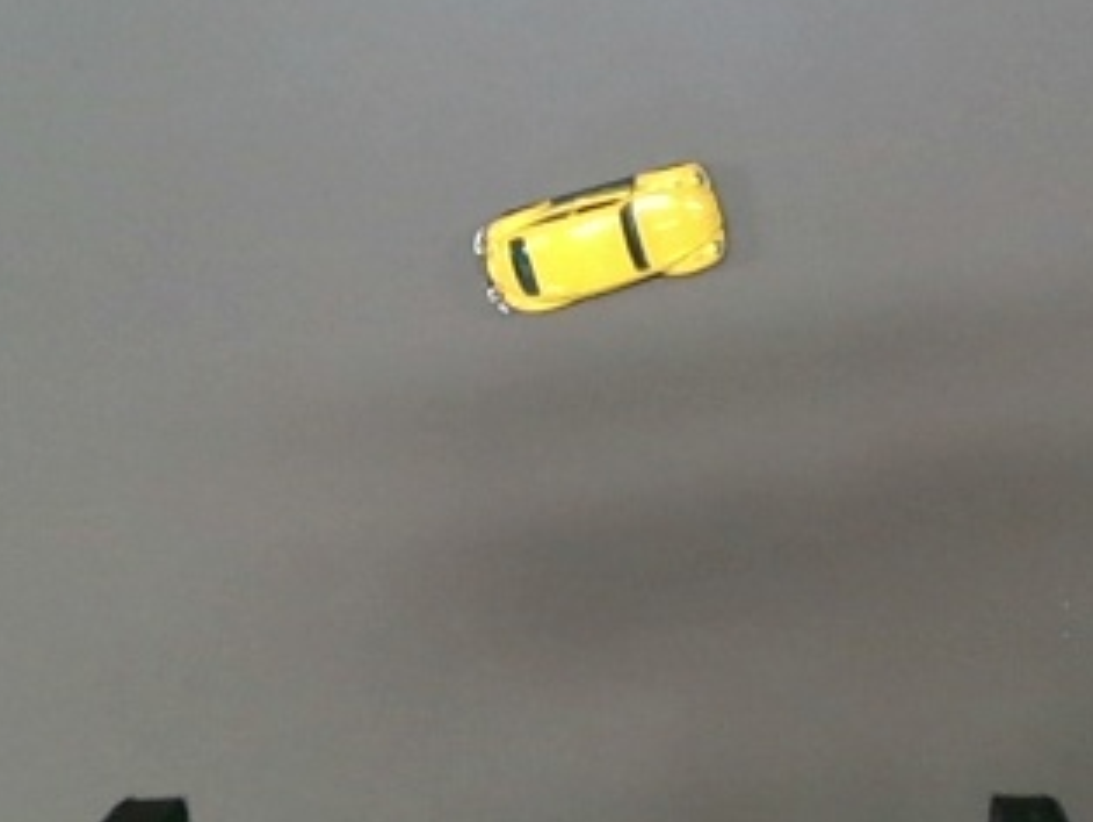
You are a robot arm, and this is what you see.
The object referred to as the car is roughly 107 millimeters long.
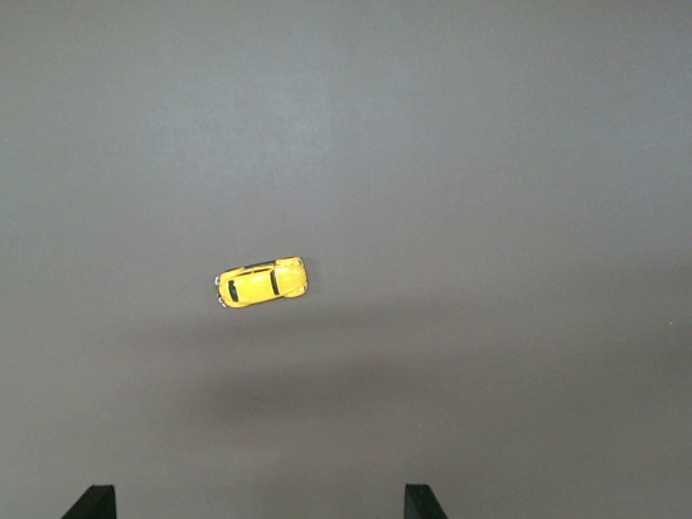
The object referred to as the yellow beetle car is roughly 110 millimeters long.
